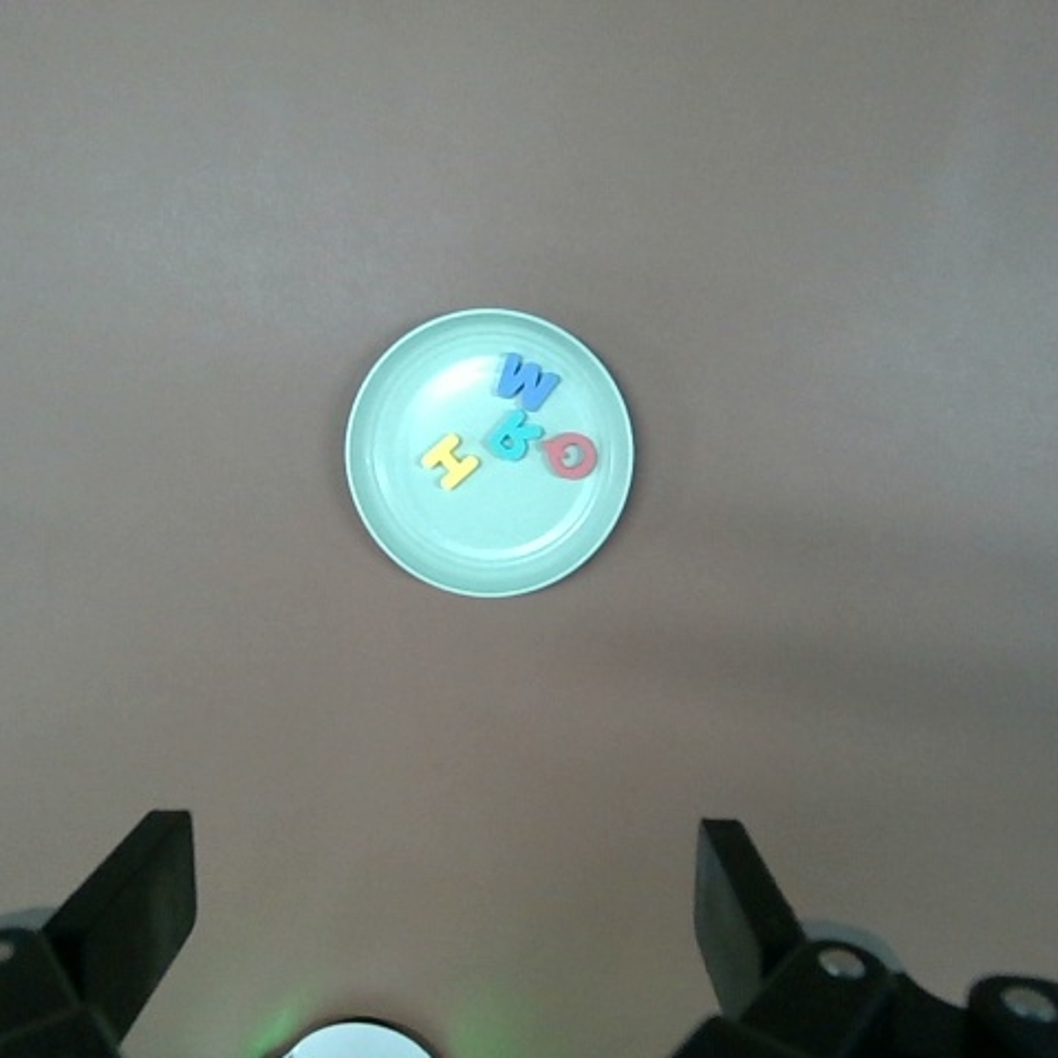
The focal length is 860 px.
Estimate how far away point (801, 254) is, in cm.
58.1
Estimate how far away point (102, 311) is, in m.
0.612
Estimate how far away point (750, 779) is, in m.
0.652
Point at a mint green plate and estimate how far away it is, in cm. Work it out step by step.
Position in the image: (510, 527)
Edges: (489, 309), (489, 596)
Apparent size = 596 - 309 = 287 px
Actual size ≈ 19.9 cm
Depth = focal length · actual size / apparent size = 860 · 19.9 / 287 = 59.6 cm
